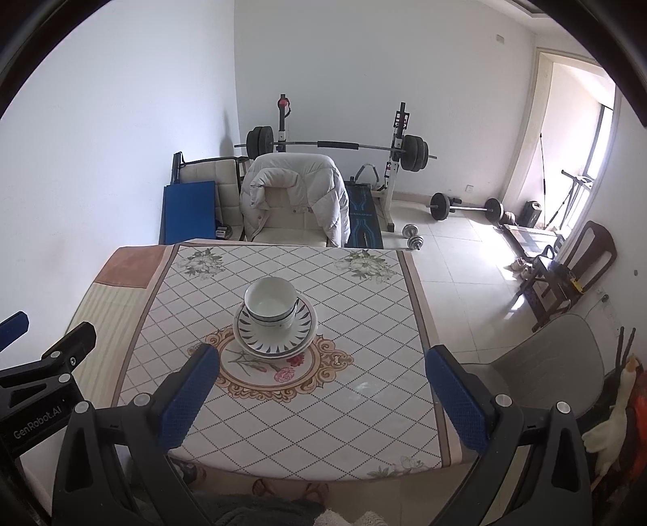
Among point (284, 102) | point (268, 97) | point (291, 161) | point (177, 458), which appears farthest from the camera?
point (268, 97)

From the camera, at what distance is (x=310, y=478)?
372 mm

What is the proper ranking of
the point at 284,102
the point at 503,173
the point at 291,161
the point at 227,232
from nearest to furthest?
the point at 291,161 < the point at 227,232 < the point at 284,102 < the point at 503,173

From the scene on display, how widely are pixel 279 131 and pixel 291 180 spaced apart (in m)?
0.959

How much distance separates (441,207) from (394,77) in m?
1.349

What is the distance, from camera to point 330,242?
53.68 inches

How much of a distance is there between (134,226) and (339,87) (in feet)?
6.446

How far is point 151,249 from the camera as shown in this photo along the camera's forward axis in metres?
0.818

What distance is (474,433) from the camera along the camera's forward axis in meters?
0.065

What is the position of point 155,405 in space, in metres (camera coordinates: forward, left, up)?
(0.066, 0.060, -0.047)

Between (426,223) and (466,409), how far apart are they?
247.7 centimetres

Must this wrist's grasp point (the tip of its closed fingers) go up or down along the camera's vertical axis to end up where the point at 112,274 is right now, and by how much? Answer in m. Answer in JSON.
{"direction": "up", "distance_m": 0.038}

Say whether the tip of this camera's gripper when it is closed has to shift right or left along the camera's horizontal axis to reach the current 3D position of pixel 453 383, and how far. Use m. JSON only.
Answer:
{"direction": "right", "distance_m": 0.053}

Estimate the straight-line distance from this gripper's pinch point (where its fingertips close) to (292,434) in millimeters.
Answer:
432

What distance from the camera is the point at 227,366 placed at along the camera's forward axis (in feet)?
1.769

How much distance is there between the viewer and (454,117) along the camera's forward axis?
71.94 inches

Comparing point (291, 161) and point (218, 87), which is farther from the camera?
point (218, 87)

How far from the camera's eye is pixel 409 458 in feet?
1.296

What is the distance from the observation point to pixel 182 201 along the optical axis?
1.179m

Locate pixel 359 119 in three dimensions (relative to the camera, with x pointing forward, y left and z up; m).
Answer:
(1.975, -0.356, 1.440)

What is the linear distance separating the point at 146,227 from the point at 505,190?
3.402m

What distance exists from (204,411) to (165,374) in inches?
5.93

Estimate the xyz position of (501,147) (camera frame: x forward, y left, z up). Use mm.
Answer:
(1930, -1969, 1398)

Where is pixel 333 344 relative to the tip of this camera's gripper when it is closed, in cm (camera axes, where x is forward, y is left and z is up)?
(46.6, -3.0, -13.5)

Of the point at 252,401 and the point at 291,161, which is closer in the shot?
the point at 252,401

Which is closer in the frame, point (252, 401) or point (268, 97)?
point (252, 401)

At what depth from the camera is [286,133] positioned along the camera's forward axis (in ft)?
6.225
